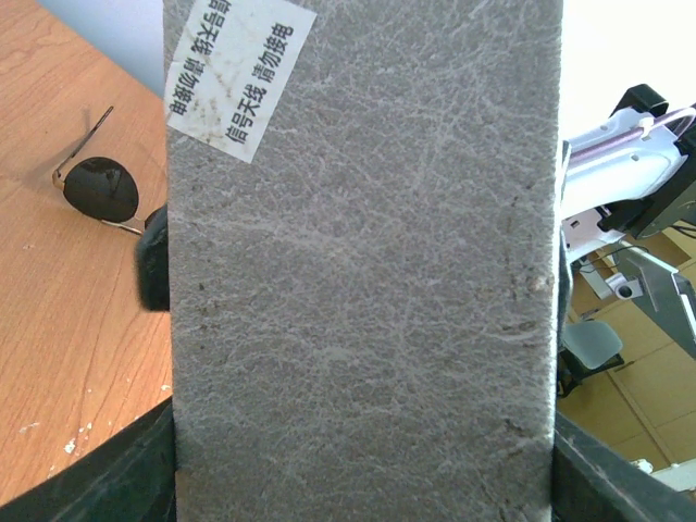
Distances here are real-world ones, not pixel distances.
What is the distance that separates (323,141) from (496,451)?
5.5 cm

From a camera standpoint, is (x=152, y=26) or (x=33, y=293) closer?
(x=33, y=293)

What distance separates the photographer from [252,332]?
0.228 ft

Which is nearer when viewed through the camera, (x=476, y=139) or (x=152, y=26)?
(x=476, y=139)

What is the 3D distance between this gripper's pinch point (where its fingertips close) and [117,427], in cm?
25.4

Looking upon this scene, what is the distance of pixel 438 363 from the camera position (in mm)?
65

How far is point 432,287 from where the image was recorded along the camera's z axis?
6.4cm

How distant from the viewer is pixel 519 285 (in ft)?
0.207

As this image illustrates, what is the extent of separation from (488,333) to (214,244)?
0.045m

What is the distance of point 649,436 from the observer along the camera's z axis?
2.613m

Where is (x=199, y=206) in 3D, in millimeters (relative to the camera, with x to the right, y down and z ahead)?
(-24, -9, 69)

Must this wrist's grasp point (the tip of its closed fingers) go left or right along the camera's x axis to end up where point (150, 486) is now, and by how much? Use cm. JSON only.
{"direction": "left", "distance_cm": 3.3}

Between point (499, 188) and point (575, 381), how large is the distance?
11.579 feet

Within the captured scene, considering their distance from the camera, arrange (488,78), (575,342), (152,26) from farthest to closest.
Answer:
(575,342) → (152,26) → (488,78)

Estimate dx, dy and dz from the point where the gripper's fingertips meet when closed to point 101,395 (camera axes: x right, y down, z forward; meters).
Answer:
(-0.167, 0.056, 0.192)

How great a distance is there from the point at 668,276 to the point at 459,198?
964mm

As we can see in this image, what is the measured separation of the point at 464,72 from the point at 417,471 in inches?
2.43

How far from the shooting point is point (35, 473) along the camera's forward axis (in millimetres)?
235

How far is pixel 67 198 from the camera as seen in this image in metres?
0.356

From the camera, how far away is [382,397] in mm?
67

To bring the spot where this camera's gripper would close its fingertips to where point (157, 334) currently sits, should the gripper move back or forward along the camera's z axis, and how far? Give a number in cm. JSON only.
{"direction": "forward", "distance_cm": 25.7}

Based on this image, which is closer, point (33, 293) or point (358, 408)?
point (358, 408)

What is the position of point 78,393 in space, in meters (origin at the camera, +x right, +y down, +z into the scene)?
(-0.175, 0.086, 0.277)

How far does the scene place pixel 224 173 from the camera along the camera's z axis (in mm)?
68

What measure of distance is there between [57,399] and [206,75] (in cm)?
27.8

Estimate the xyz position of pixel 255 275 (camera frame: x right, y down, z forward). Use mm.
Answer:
(-14, 2, 69)

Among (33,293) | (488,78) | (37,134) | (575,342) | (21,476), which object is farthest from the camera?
(575,342)
